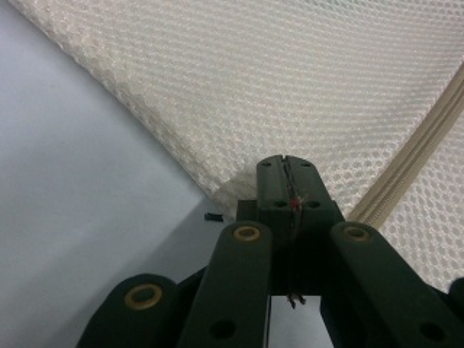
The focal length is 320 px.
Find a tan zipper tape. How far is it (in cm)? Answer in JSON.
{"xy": [371, 210], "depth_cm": 11.3}
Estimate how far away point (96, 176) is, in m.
0.100
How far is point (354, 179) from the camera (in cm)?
11.7
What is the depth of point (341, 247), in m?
0.065
